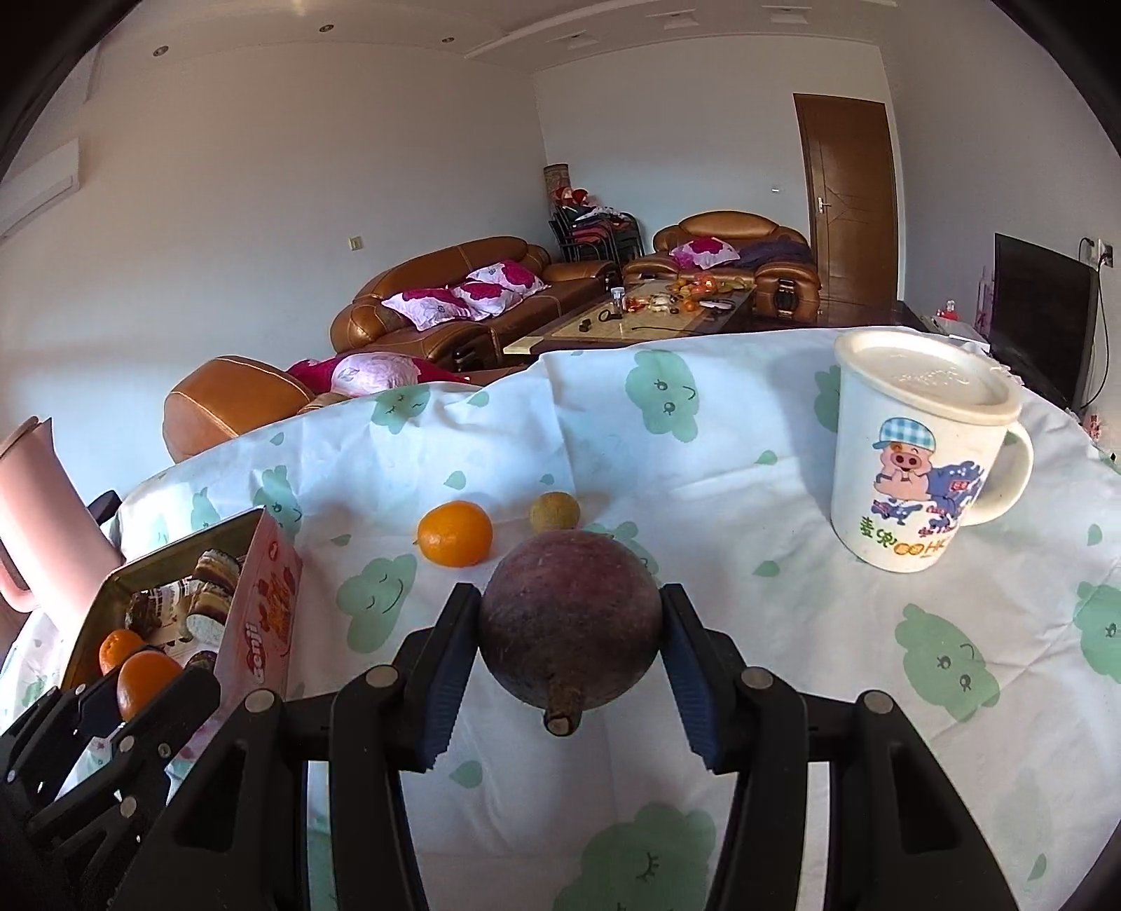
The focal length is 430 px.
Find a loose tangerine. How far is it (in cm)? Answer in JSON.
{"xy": [455, 534], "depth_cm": 21.3}
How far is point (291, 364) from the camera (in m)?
2.130
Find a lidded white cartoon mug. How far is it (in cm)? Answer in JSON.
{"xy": [910, 456], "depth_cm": 13.1}
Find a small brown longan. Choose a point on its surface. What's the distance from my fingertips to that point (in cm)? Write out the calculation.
Where the fingertips would meet: at (569, 601), depth ≈ 12.9 cm
Small brown longan: at (555, 511), depth ≈ 22.6 cm
Forward = object depth - fingertip depth = 22.6 - 12.9 = 9.7 cm
Right of the fingertips ≈ -0.6 cm
Down from the fingertips ≈ -2.1 cm
Distance = √(forward² + right² + down²) = √(9.7² + (-0.6)² + (-2.1)²) = 9.9 cm
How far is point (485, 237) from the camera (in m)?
3.185
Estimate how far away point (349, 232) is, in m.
2.210
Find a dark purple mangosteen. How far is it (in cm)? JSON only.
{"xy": [571, 617], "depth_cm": 9.4}
